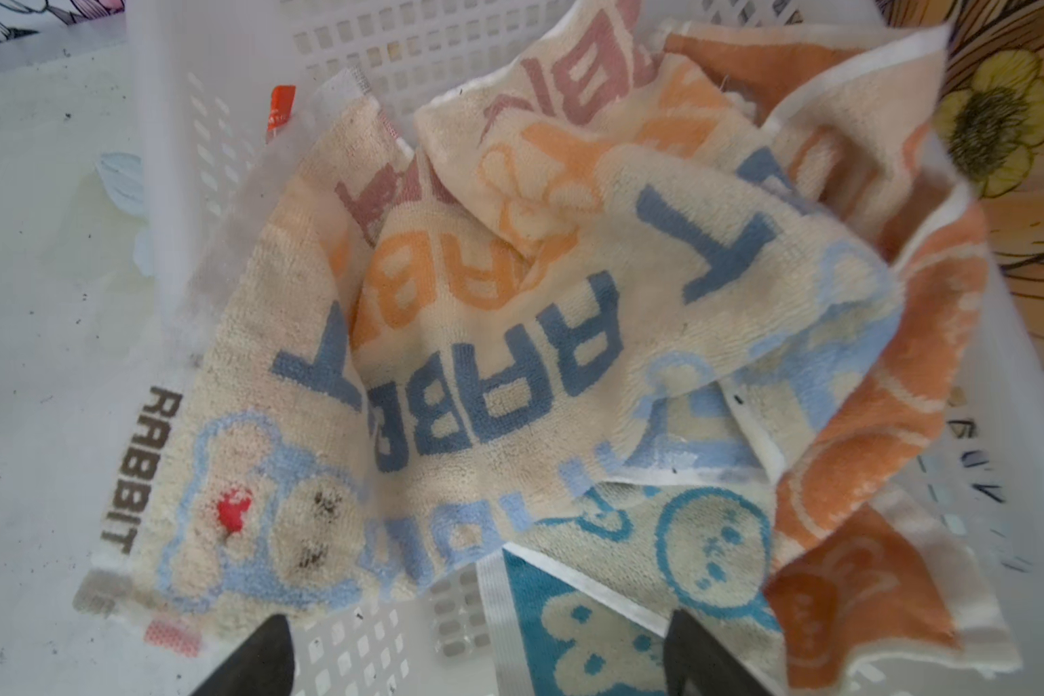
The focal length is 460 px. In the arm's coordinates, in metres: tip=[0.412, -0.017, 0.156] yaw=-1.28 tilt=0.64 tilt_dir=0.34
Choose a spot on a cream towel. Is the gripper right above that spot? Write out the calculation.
Cream towel: at (277, 510)
Going straight down, the gripper lands at: (482, 554)
Gap right in the image ≈ -0.060 m
Gap up in the image ≈ 0.021 m
Image right, in the arm's axes = (cos(yaw), sin(yaw)) = (cos(-1.28), sin(-1.28)) = (0.287, -0.958)
Image up, in the arm's axes = (-sin(yaw), cos(yaw)) = (0.958, 0.287)
Move = gap right × image right + gap up × image up = -0.060 × (0.287, -0.958) + 0.021 × (0.958, 0.287) = (0.003, 0.064) m
Target = tip + move = (0.412, -0.017) + (0.003, 0.064) = (0.415, 0.047) m
Distance to move = √(0.003² + 0.064²) = 0.064 m
Lined up (within 0.02 m)? 0.064 ≥ 0.02, so no
